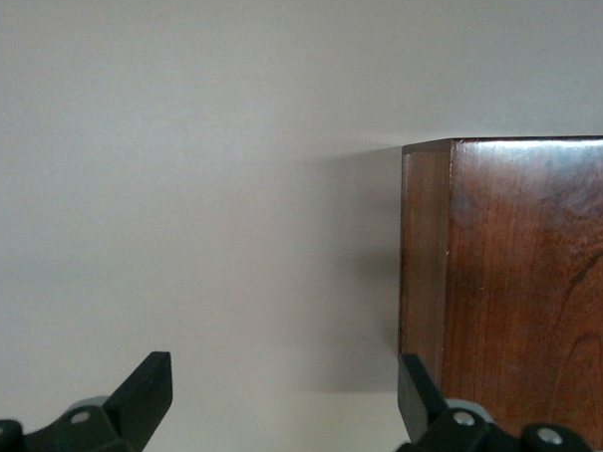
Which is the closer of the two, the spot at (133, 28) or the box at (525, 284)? box at (525, 284)
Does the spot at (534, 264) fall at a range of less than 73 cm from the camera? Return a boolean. true
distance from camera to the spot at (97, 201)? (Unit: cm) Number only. 61
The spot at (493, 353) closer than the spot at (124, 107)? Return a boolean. true
